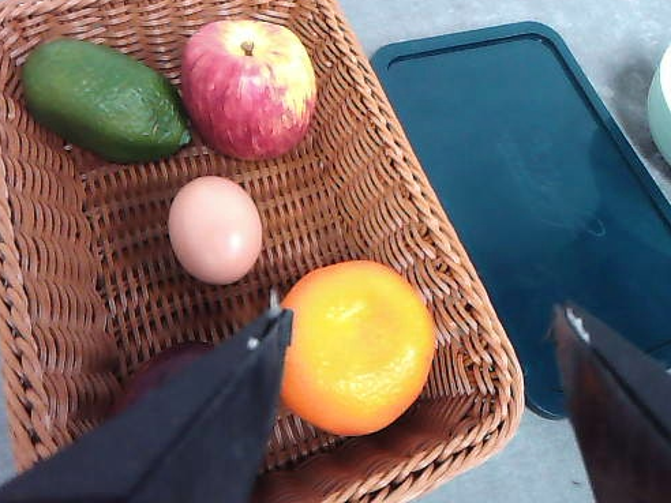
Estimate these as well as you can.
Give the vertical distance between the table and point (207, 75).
7.7cm
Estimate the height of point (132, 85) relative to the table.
6.2cm
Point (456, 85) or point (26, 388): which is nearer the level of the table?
point (456, 85)
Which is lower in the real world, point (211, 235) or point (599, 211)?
point (599, 211)
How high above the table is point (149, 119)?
5.2cm
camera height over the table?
33.7cm
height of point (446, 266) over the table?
6.1cm
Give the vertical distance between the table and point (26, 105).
4.5cm
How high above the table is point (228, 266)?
4.6cm
